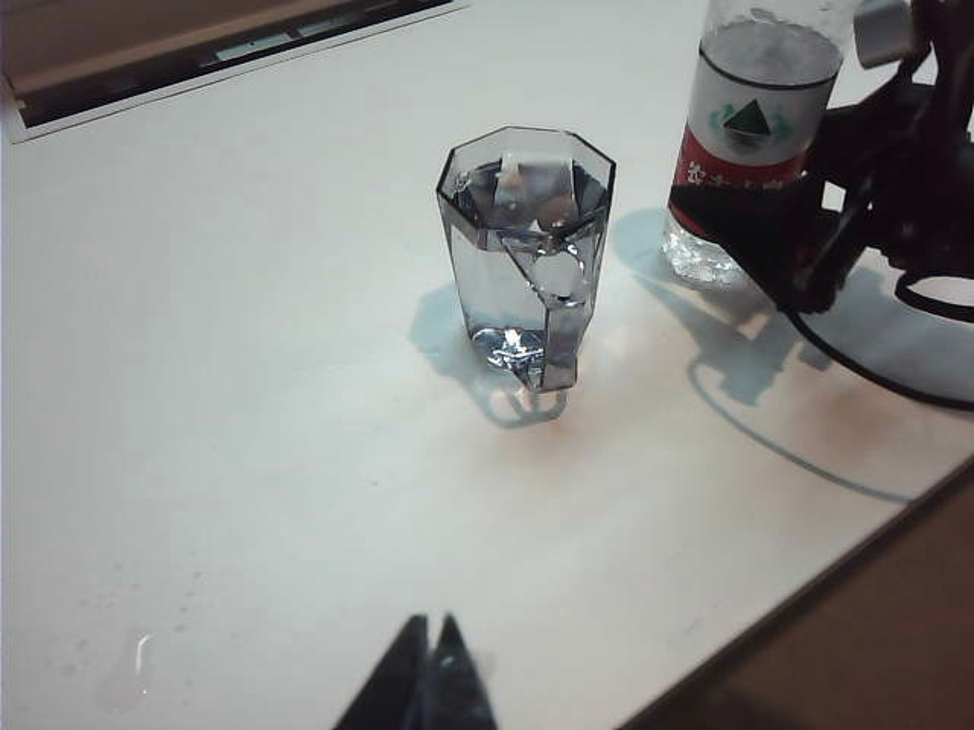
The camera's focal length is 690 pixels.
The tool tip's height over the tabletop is 7.6 in.
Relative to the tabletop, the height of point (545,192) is 3.1 in.
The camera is 11.4 in above the tabletop.
